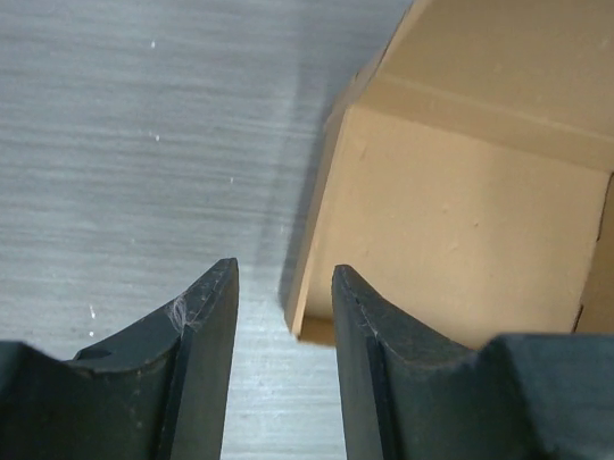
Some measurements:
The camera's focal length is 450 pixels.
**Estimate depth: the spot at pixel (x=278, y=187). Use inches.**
14.0 in.

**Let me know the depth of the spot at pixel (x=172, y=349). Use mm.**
76 mm.

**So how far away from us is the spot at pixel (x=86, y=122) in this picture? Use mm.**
331 mm.

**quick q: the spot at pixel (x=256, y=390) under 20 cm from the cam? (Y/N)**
N.

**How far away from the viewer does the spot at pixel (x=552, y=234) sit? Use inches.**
15.5 in.

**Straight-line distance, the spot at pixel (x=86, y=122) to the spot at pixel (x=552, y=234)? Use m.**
0.397 m.

